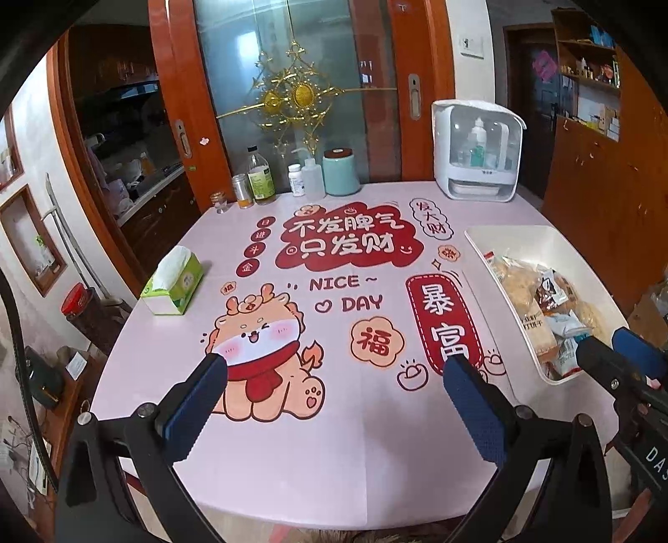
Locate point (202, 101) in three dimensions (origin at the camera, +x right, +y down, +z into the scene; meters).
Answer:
(-0.432, -0.605, 0.612)

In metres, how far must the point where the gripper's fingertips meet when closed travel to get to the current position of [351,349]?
0.25

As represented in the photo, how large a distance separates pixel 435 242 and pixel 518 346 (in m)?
0.33

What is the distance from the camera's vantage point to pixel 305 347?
0.39 metres

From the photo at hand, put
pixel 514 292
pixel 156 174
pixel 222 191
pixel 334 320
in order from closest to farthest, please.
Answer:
pixel 514 292 < pixel 334 320 < pixel 222 191 < pixel 156 174

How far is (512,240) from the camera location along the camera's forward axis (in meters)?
0.42

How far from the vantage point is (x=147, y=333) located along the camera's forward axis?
0.44 metres

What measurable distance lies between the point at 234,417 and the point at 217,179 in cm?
81.0

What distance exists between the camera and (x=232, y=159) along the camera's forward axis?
2.587 feet

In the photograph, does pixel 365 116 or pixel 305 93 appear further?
pixel 365 116

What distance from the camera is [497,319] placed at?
32.2 centimetres

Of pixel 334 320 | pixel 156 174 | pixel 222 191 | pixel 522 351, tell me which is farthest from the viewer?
pixel 156 174

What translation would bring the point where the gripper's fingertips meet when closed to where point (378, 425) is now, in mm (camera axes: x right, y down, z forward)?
(58, 142, 152)

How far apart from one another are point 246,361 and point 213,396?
0.31 meters

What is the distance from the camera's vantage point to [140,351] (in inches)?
15.85

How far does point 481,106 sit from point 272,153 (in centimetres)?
68.6

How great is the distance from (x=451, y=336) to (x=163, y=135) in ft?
8.63

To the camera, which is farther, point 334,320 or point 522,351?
point 334,320

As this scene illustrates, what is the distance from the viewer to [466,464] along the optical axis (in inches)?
8.67

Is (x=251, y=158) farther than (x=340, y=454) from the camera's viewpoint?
Yes

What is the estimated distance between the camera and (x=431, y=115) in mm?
656

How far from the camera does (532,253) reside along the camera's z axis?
0.44 m

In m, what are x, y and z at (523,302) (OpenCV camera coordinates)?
(0.283, 0.028, 0.303)

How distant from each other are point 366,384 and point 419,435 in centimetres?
10.1

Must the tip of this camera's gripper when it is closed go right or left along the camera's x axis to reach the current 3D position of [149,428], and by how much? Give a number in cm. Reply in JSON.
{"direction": "left", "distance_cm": 5.7}

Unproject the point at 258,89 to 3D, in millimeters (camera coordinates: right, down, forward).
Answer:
(-236, -622, 627)

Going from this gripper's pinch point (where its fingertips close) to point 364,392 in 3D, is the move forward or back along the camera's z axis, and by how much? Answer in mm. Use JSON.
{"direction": "forward", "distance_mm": 189}
